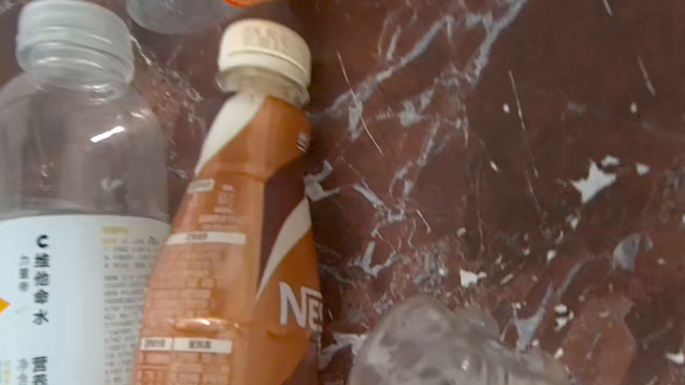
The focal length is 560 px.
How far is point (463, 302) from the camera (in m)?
0.189
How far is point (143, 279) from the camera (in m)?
0.207
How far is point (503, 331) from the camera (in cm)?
18.3
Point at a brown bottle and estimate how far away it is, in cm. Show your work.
Position in the image: (229, 332)
Edges: (150, 283), (322, 303)
Span in the image = √((322 - 150)² + (303 - 283)²) = 173 px
Physical span ≈ 5.3 cm
Distance from the camera = focal length · physical span / span in the image = 560 · 5.3 / 173 = 17.2 cm
